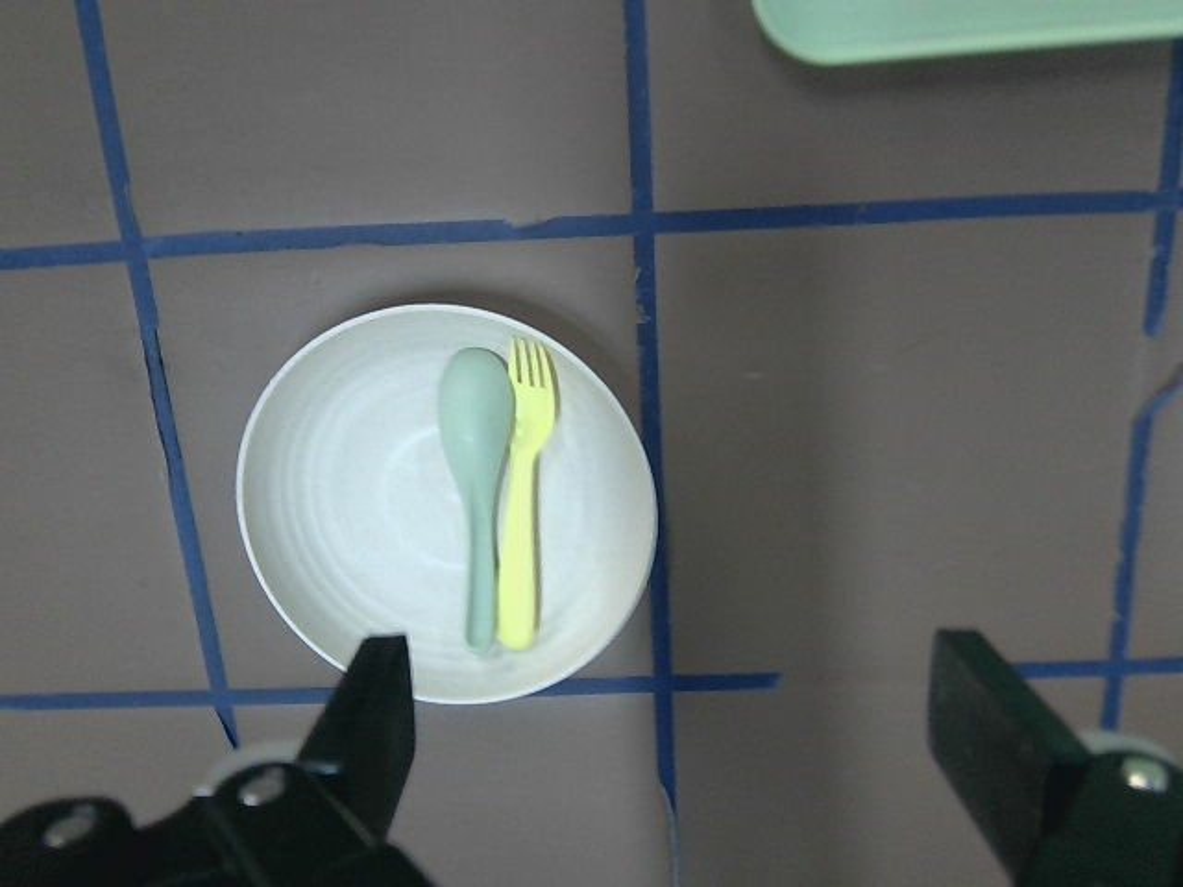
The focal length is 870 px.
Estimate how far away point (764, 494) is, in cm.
43.5
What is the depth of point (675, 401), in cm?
42.2
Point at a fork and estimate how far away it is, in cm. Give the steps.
Pixel: (531, 374)
Opposite edges: (519, 649), (534, 343)
Apparent size = √((534 − 519)² + (649 − 343)²) = 306 px
True size ≈ 15.8 cm
Distance = focal length × true size / apparent size = 870 × 15.8 / 306 = 44.9 cm
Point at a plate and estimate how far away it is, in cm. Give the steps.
Pixel: (352, 518)
Opposite edges: (237, 504), (655, 504)
Apparent size = 655 − 237 = 418 px
True size ≈ 20.1 cm
Distance = focal length × true size / apparent size = 870 × 20.1 / 418 = 41.8 cm
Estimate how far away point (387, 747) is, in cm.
12.7
